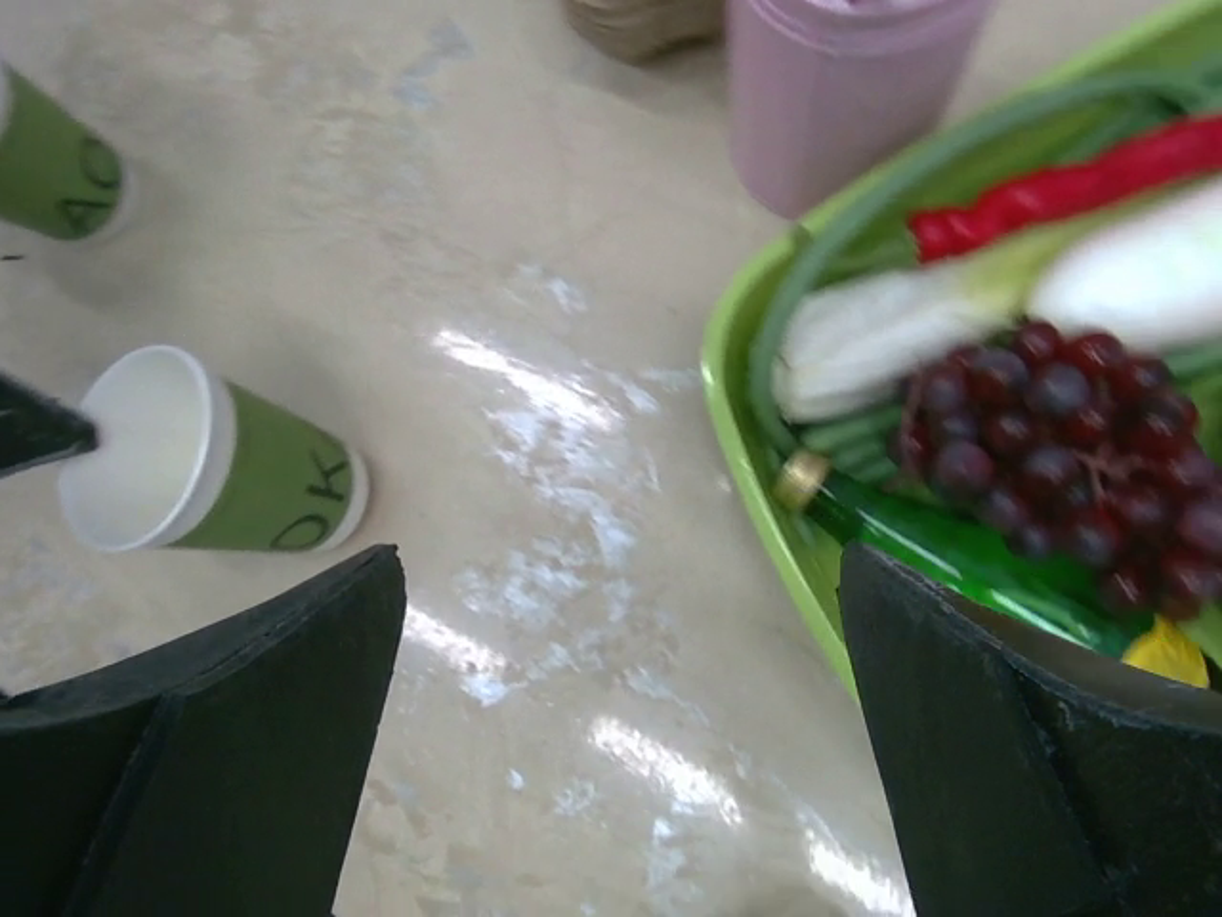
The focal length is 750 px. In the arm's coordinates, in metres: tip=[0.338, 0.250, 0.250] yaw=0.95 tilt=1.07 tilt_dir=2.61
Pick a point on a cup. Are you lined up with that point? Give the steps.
Cup: at (201, 463)
Where the gripper would land, going straight down: (699, 592)
Gap right in the image ≈ -0.181 m
Gap up in the image ≈ 0.045 m
Image right, in the arm's axes = (cos(yaw), sin(yaw)) = (cos(0.95), sin(0.95)) = (0.582, 0.813)
Image up, in the arm's axes = (-sin(yaw), cos(yaw)) = (-0.813, 0.582)
Move = gap right · image right + gap up · image up = -0.181 · (0.582, 0.813) + 0.045 · (-0.813, 0.582) = (-0.142, -0.121) m
Goal = tip + move = (0.338, 0.250) + (-0.142, -0.121) = (0.196, 0.129) m
Length of the move = √((-0.142)² + (-0.121)²) = 0.187 m
Lined up (within 0.02 m)? 0.187 ≥ 0.02, so no
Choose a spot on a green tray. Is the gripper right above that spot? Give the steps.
Green tray: at (1180, 33)
Where the gripper would land, going straight down: (699, 592)
Gap right in the image ≈ 0.205 m
Gap up in the image ≈ 0.223 m
Image right, in the arm's axes = (cos(yaw), sin(yaw)) = (cos(0.95), sin(0.95)) = (0.582, 0.813)
Image up, in the arm's axes = (-sin(yaw), cos(yaw)) = (-0.813, 0.582)
Move = gap right · image right + gap up · image up = 0.205 · (0.582, 0.813) + 0.223 · (-0.813, 0.582) = (-0.062, 0.296) m
Goal = tip + move = (0.338, 0.250) + (-0.062, 0.296) = (0.276, 0.546) m
Length of the move = √((-0.062)² + 0.296²) = 0.302 m
Lined up (within 0.02 m)? 0.302 ≥ 0.02, so no
